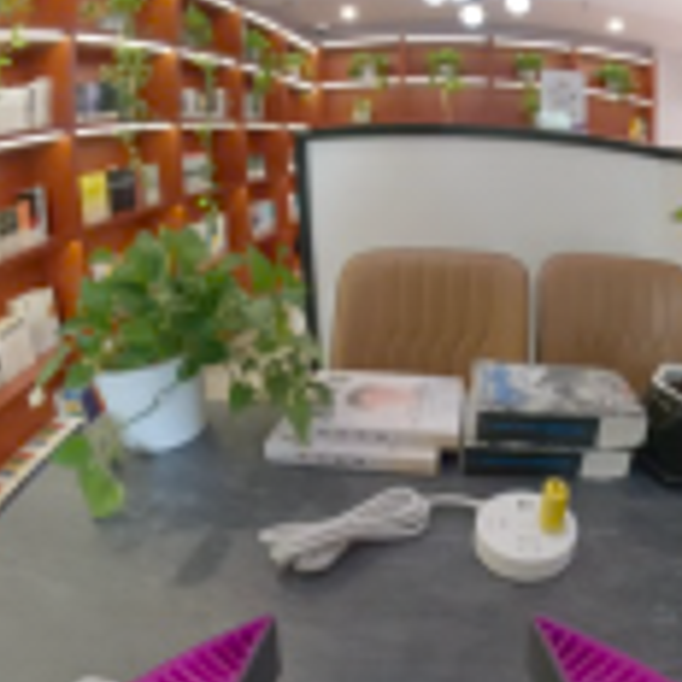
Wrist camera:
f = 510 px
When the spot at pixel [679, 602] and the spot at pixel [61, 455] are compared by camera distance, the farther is the spot at pixel [61, 455].
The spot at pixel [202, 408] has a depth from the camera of 71.7 cm.
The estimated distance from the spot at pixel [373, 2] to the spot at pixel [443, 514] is 414.5 cm.
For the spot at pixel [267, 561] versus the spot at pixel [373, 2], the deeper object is the spot at pixel [373, 2].
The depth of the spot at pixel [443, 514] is 51.4 cm.
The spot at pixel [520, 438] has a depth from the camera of 54.4 cm.
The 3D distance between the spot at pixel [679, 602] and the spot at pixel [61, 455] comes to 69.5 cm.
